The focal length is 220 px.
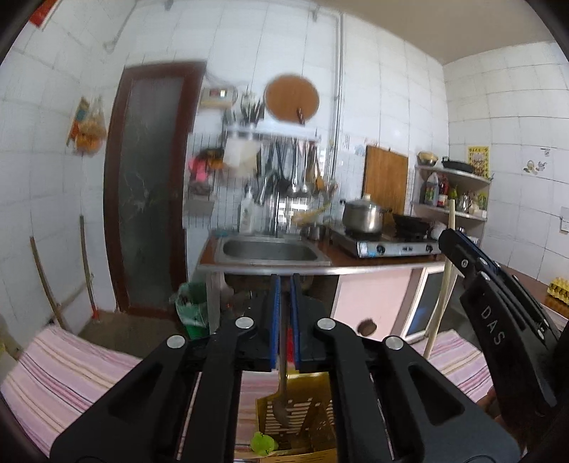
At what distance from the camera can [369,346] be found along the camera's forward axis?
0.068 m

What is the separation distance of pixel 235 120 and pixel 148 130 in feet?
1.976

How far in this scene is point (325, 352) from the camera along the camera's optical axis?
67 mm

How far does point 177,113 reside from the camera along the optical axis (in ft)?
3.812

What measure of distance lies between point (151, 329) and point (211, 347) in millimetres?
1694

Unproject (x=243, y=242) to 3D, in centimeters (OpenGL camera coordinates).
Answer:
(-22.2, -8.3, -118.1)

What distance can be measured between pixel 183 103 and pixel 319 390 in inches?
60.46

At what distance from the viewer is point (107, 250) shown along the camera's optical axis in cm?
123.7

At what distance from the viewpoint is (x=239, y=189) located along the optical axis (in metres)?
1.335

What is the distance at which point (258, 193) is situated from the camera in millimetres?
1289

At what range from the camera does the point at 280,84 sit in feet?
4.034

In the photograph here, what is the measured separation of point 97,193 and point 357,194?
1905mm

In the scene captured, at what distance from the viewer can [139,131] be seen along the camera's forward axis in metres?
1.134

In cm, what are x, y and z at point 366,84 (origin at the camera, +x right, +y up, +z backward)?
(64.6, 111.3, -136.5)

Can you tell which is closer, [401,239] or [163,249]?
[401,239]

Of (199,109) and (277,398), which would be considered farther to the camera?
(199,109)

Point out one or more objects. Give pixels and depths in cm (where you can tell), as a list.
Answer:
- chopstick [441,296]
- pot [363,217]: 112.6 cm
- dark door [149,185]: 123.3 cm
- pink striped tablecloth [71,378]
- steel sink [270,251]: 108.7 cm
- metal spoon [283,395]

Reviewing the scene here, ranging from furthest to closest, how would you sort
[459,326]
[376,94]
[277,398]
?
[376,94], [459,326], [277,398]
